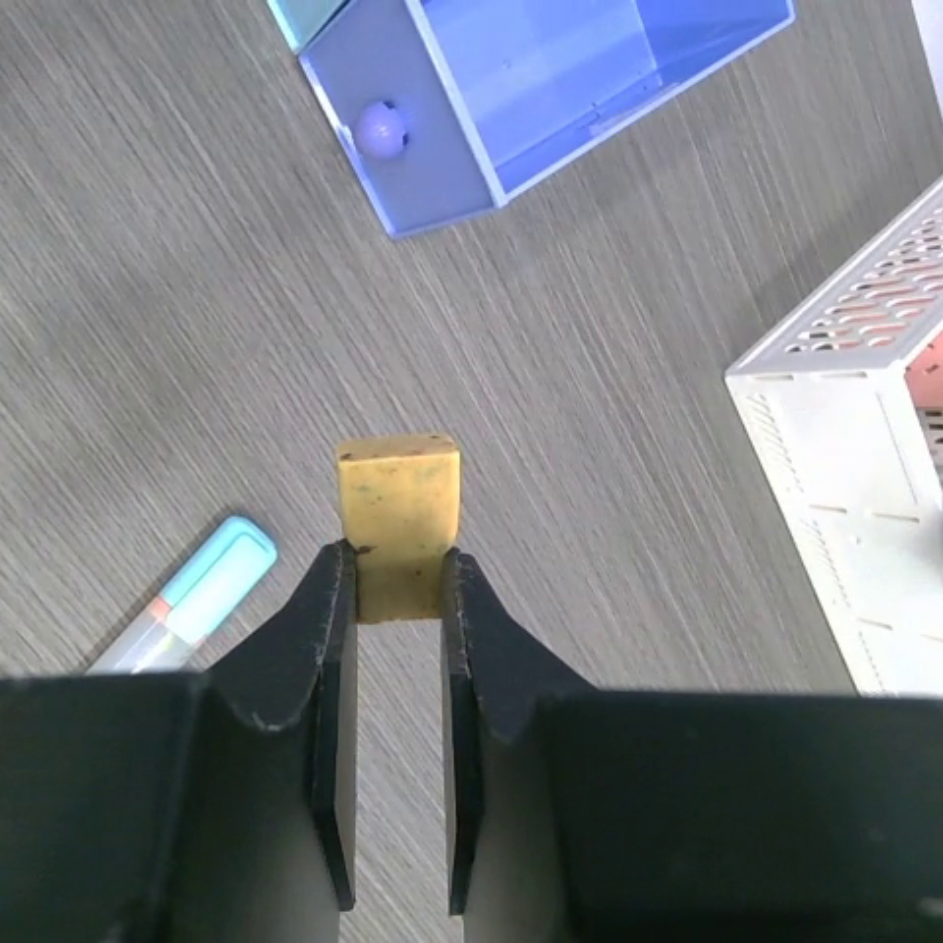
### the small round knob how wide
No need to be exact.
18 mm.

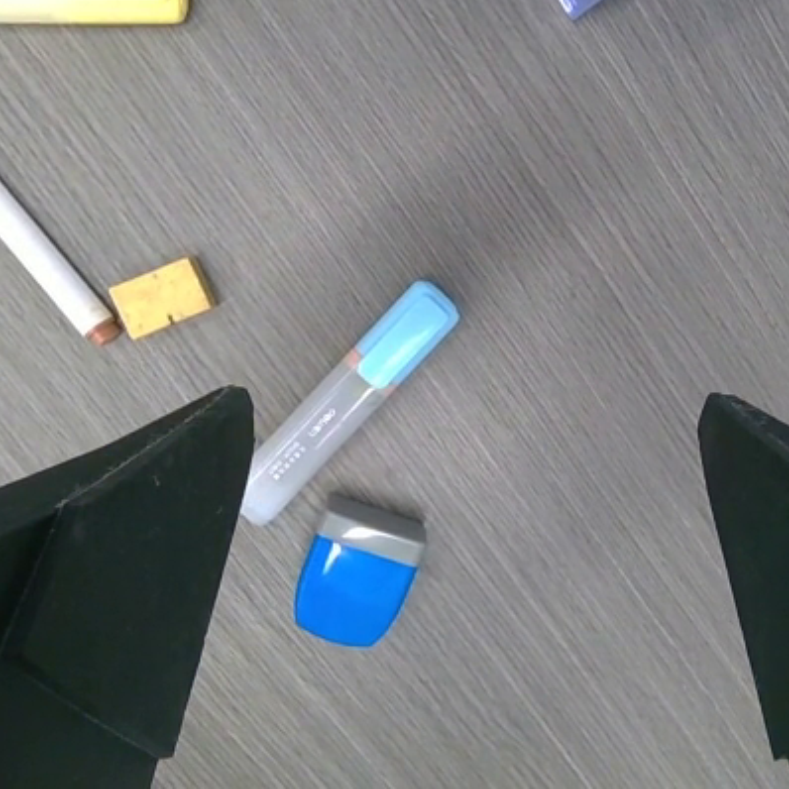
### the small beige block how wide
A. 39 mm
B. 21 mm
B

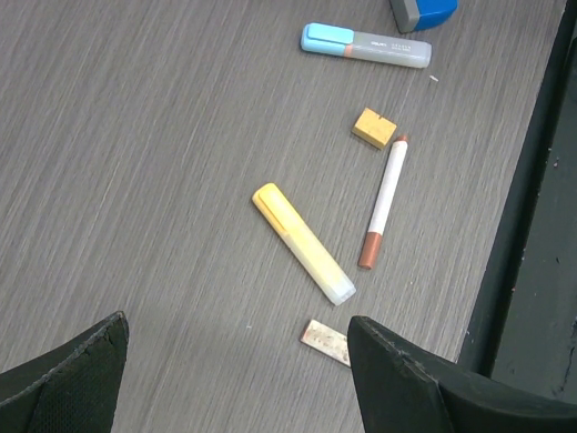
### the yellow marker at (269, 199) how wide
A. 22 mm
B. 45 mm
A

